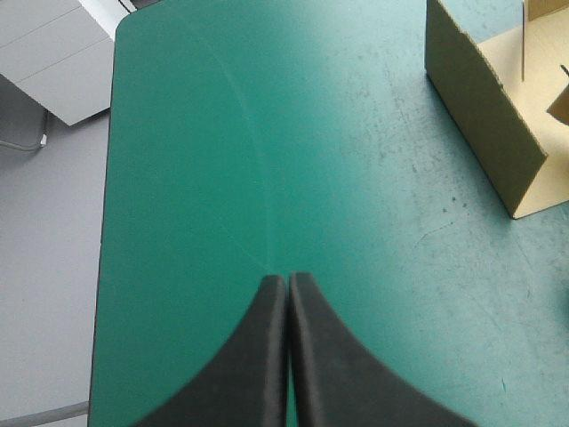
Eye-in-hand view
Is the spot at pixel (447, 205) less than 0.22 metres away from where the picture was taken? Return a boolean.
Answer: false
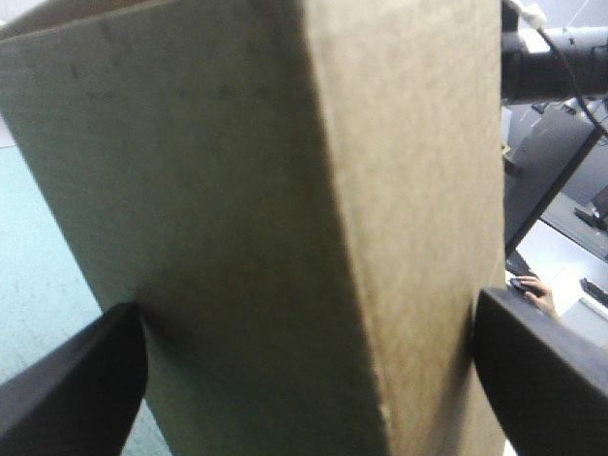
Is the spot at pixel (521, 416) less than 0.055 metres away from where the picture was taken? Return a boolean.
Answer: false
